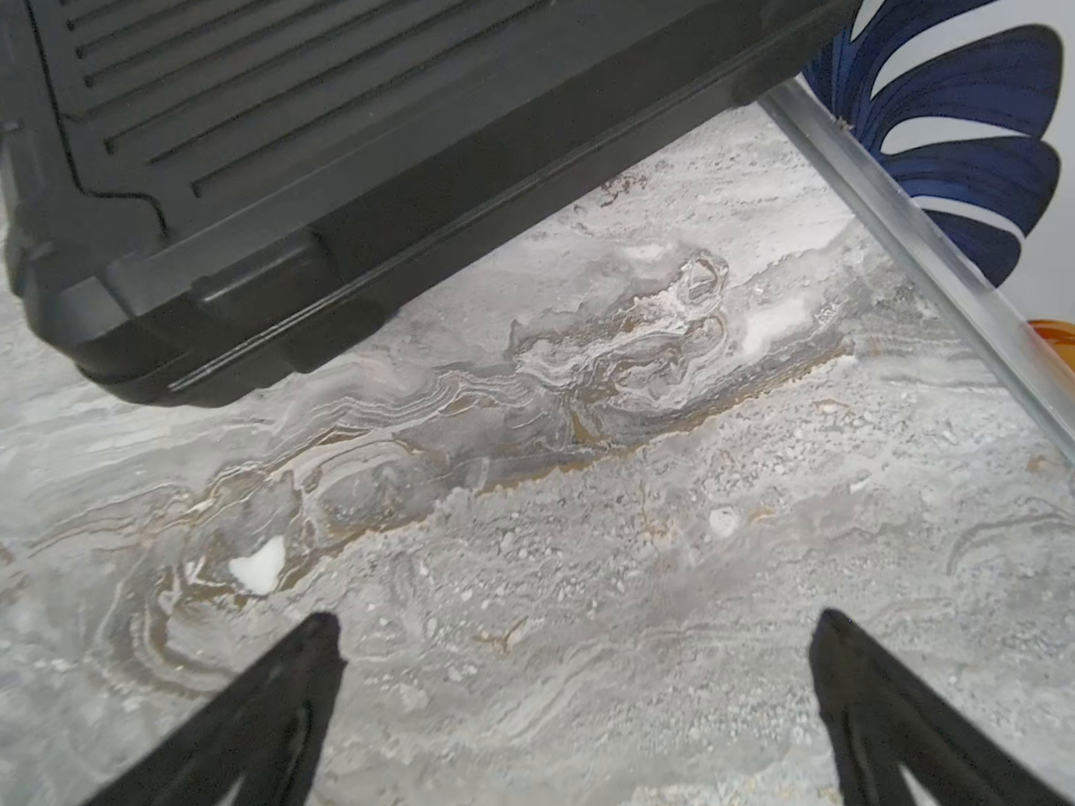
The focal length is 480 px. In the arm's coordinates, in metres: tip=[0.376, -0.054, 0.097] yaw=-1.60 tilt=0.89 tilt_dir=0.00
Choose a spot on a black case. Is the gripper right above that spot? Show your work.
Black case: at (277, 129)
Where the gripper would land: (590, 623)
Gap right in the image ≈ -0.101 m
Gap up in the image ≈ 0.138 m
Image right, in the arm's axes = (cos(yaw), sin(yaw)) = (cos(-1.60), sin(-1.60)) = (-0.029, -1.000)
Image up, in the arm's axes = (-sin(yaw), cos(yaw)) = (1.000, -0.029)
Move = gap right · image right + gap up · image up = -0.101 · (-0.029, -1.000) + 0.138 · (1.000, -0.029) = (0.141, 0.097) m
Goal = tip + move = (0.376, -0.054) + (0.141, 0.097) = (0.517, 0.043) m
Length of the move = √(0.141² + 0.097²) = 0.171 m
Lined up (within 0.02 m)? 0.171 ≥ 0.02, so no
